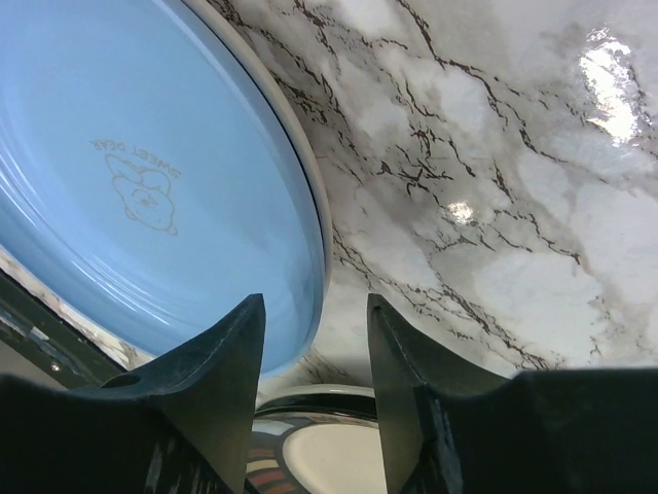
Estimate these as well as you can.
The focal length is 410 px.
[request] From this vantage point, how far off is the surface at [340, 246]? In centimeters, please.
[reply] 17.9 cm
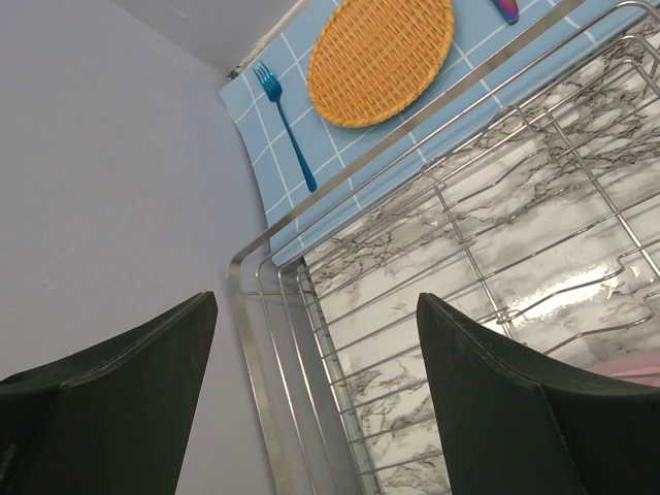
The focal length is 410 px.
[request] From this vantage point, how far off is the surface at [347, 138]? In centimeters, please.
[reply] 46.5 cm
